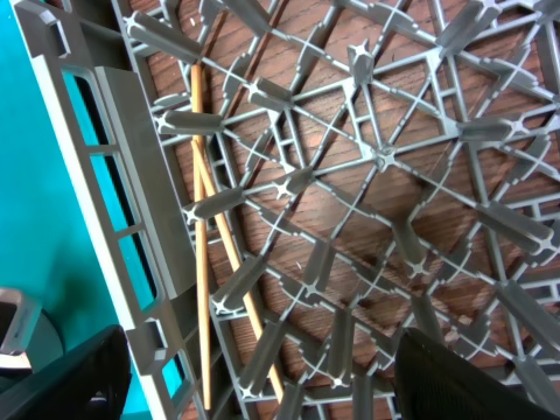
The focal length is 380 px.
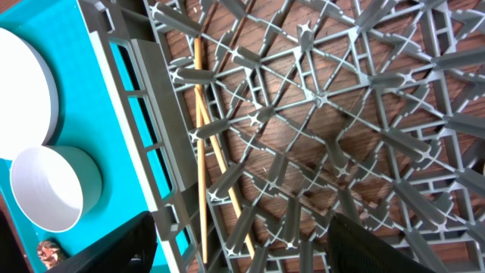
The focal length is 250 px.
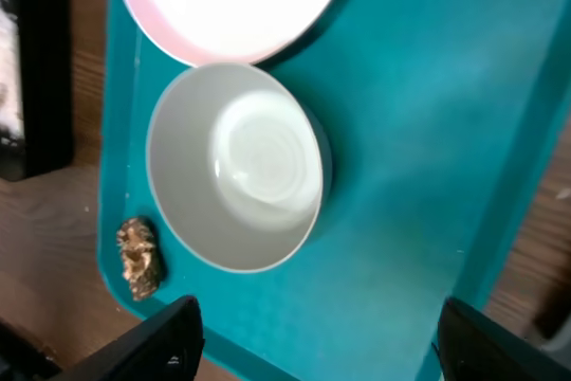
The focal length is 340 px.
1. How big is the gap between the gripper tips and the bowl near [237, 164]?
Around 164 millimetres to the bowl near [237, 164].
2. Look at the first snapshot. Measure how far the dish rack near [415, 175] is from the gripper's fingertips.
About 193 millimetres from the dish rack near [415, 175].
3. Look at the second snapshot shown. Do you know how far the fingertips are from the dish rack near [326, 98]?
Around 192 millimetres to the dish rack near [326, 98].
